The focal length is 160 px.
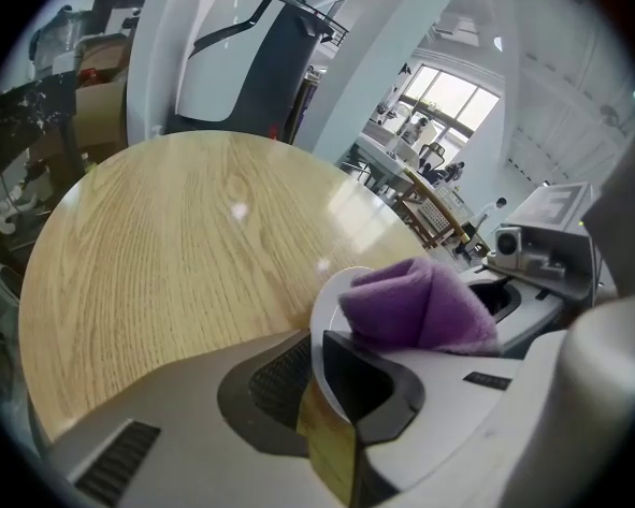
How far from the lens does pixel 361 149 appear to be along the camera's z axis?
689 mm

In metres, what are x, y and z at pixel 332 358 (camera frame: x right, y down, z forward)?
(0.010, 0.067, 0.095)

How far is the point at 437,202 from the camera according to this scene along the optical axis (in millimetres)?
496

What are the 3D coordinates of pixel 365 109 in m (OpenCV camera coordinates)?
(0.216, -0.647, 0.557)

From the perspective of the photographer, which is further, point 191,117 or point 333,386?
point 191,117

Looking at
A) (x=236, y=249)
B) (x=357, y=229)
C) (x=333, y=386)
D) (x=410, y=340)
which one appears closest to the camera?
(x=410, y=340)

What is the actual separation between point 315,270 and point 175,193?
163 millimetres

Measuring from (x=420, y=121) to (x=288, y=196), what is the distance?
13.537 feet

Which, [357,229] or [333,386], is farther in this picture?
[357,229]

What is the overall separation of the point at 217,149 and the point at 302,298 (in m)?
0.261

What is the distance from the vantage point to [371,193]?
391 mm

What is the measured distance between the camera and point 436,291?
0.207ft

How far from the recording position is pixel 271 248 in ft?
0.483

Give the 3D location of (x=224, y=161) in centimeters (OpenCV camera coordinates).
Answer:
(-13.5, -13.2, 19.5)

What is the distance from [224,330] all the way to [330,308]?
8.4 cm

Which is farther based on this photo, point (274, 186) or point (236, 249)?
point (274, 186)

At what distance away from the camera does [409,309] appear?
6.9 cm

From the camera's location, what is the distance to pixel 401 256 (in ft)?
0.855

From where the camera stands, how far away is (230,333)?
0.295 ft

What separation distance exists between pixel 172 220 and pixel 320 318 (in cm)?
15.3

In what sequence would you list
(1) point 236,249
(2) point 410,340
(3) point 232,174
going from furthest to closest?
(3) point 232,174 → (1) point 236,249 → (2) point 410,340

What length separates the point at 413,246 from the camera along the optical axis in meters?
0.312

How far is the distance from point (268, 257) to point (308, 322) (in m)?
0.066
